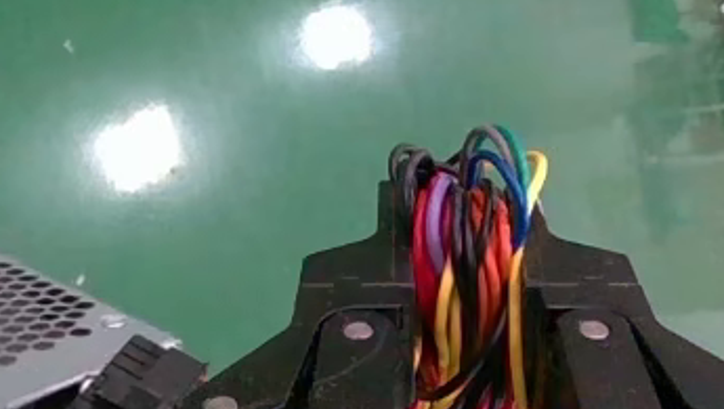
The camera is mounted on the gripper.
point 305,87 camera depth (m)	2.10
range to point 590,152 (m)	3.77
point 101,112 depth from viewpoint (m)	1.58
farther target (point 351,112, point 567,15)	point 567,15
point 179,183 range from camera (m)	1.74
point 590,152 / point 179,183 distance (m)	2.42
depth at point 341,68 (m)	2.23
